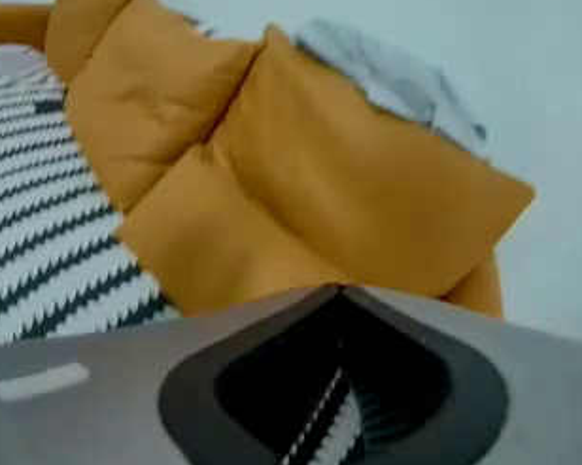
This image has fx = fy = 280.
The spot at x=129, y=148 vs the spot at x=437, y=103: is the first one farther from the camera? yes
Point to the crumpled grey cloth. x=390, y=74
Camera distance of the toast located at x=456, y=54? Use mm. I can't spot any toast.
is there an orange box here no
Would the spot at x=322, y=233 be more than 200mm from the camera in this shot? yes
